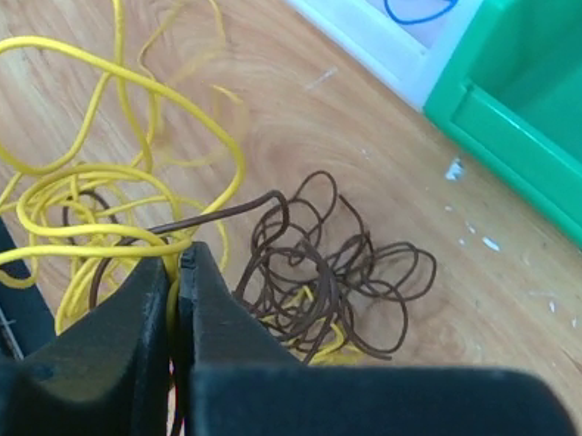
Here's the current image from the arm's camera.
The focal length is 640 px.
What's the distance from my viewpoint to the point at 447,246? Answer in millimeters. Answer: 329 millimeters.
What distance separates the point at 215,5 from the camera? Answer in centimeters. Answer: 40.8 centimeters.
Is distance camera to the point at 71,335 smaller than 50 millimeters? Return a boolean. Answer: False
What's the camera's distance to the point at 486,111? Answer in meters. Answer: 0.297 meters.
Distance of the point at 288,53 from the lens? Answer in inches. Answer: 15.1 inches.
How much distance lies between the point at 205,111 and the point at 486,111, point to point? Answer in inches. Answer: 6.6 inches.
